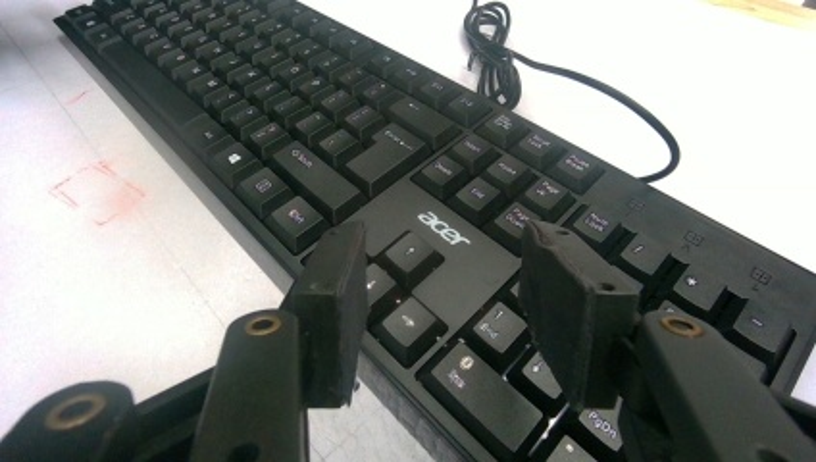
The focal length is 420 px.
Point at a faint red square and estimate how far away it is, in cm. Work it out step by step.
Position in the image: (95, 191)
Opposite edges: (82, 212), (112, 172)
Apparent size = sqrt((112 - 82)^2 + (212 - 172)^2) = 50 px
Physical size: about 2.5 cm
Depth = focal length * physical size / apparent size = 420 * 2.5 / 50 = 21.0 cm
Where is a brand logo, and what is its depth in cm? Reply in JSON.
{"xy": [430, 218], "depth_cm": 16.3}
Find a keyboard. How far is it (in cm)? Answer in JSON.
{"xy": [328, 135], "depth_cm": 19.4}
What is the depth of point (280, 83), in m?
0.222
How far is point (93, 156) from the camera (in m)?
0.217
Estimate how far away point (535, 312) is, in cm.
9.4
